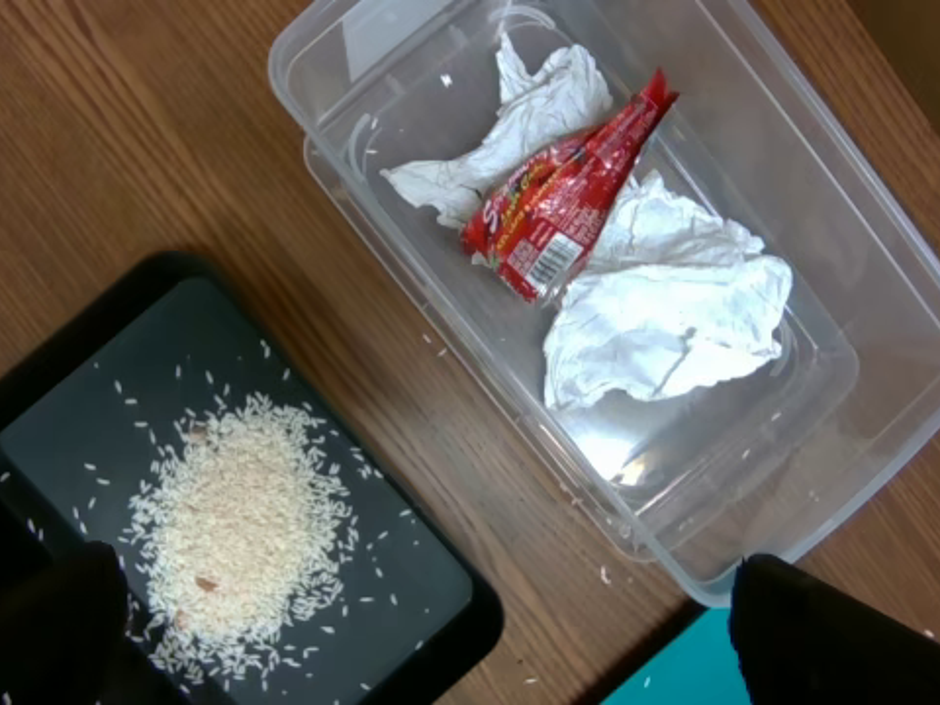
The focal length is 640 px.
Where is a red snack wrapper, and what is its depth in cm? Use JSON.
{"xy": [535, 228], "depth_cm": 34.6}
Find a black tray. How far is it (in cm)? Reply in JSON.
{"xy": [0, 476], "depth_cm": 34.4}
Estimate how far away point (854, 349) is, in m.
0.38
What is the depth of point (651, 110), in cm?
32.2
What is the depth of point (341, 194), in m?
0.36
